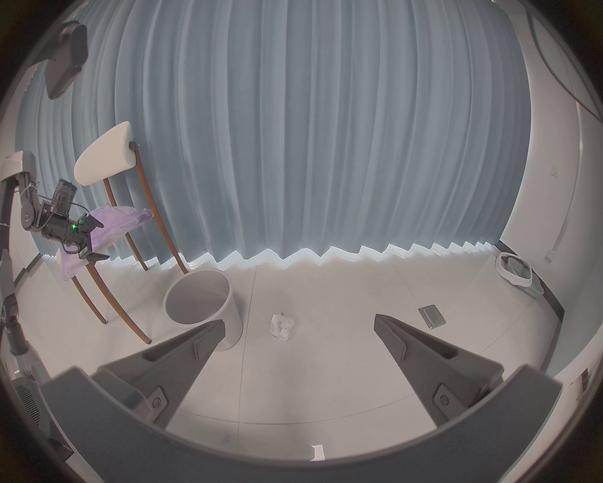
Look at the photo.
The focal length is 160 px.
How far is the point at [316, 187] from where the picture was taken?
about 73.4cm

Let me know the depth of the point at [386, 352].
about 47.3cm

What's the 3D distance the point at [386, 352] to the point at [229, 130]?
about 99.5cm

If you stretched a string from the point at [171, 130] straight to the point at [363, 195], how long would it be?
about 93.5cm

